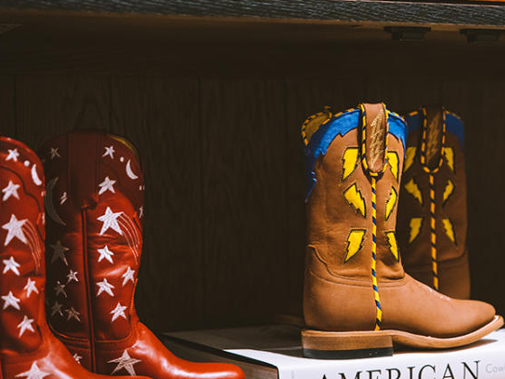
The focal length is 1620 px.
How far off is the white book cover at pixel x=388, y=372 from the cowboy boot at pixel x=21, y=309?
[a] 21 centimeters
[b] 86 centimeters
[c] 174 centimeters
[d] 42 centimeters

[d] 42 centimeters

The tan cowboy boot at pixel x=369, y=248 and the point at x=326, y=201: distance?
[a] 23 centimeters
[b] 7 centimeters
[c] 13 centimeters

[b] 7 centimeters

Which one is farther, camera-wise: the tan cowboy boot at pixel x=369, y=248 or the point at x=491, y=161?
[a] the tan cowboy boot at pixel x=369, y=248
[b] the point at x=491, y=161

[b] the point at x=491, y=161

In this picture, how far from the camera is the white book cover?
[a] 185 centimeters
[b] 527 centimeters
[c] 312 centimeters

[a] 185 centimeters

